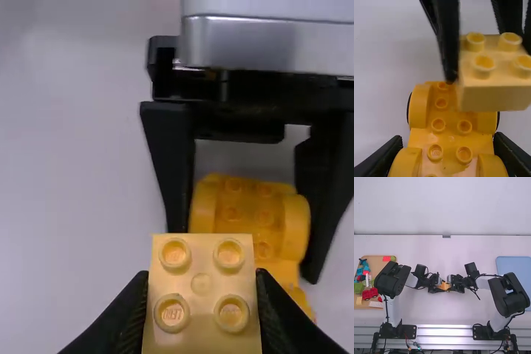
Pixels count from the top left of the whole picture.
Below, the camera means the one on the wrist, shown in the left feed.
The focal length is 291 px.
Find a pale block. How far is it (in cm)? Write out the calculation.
Position in the image: (201, 310)
Endpoints: (147, 293), (256, 293)
Size in pixels = 256 - 147 = 109 px
True size: about 3.2 cm
Distance from the camera = focal length * true size / size in pixels = 291 * 3.2 / 109 = 8.5 cm
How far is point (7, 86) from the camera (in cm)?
22.6
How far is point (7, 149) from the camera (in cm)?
19.4
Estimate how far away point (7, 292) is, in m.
0.146
